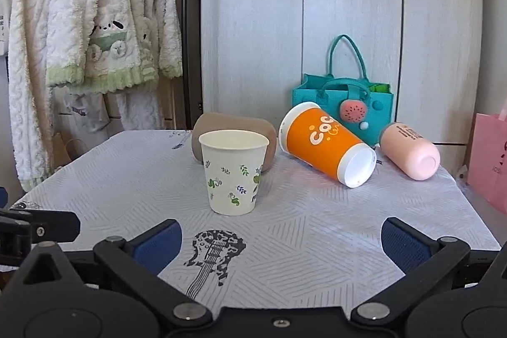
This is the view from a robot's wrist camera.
Looking at the leaf-printed paper cup @ (233, 155) and the orange cup @ (310, 134), what sits nearer the lens is the leaf-printed paper cup.
The physical length of the orange cup @ (310, 134) comes to roughly 15.1cm.
In this image, the depth of the pink bag is roughly 75.2cm.
Side to side, the width of the orange cup @ (310, 134) is about 6.8cm.
The estimated width of the leaf-printed paper cup @ (233, 155) is 5.8cm.
Lengthwise, the leaf-printed paper cup @ (233, 155) comes in at around 9.6cm.
